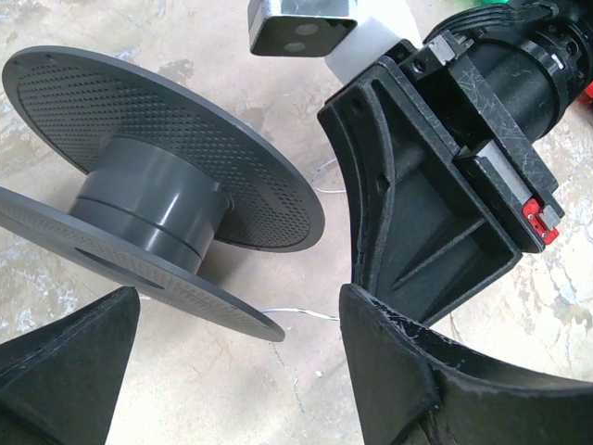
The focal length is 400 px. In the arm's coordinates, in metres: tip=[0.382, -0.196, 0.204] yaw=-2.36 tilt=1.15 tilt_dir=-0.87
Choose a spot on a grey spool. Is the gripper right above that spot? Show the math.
Grey spool: at (192, 184)
Going straight down, the gripper lands at: (209, 327)
Gap right in the picture ≈ -0.020 m
Gap up in the picture ≈ 0.052 m
Picture right, in the arm's axes = (cos(yaw), sin(yaw)) = (cos(-2.36), sin(-2.36)) = (-0.710, -0.704)
Picture up, in the arm's axes = (-sin(yaw), cos(yaw)) = (0.704, -0.710)
Move = gap right × picture right + gap up × picture up = -0.020 × (-0.710, -0.704) + 0.052 × (0.704, -0.710) = (0.051, -0.023) m
Goal = tip + move = (0.382, -0.196) + (0.051, -0.023) = (0.433, -0.219) m
Distance to move = √(0.051² + (-0.023)²) = 0.056 m
Lined up (within 0.02 m)? 0.056 ≥ 0.02, so no
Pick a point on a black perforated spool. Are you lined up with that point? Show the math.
Black perforated spool: at (88, 99)
Going straight down, the gripper lands at: (209, 327)
Gap right in the picture ≈ -0.065 m
Gap up in the picture ≈ 0.080 m
Picture right, in the arm's axes = (cos(yaw), sin(yaw)) = (cos(-2.36), sin(-2.36)) = (-0.710, -0.704)
Picture up, in the arm's axes = (-sin(yaw), cos(yaw)) = (0.704, -0.710)
Move = gap right × picture right + gap up × picture up = -0.065 × (-0.710, -0.704) + 0.080 × (0.704, -0.710) = (0.102, -0.011) m
Goal = tip + move = (0.382, -0.196) + (0.102, -0.011) = (0.484, -0.207) m
Distance to move = √(0.102² + (-0.011)²) = 0.103 m
Lined up (within 0.02 m)? 0.103 ≥ 0.02, so no
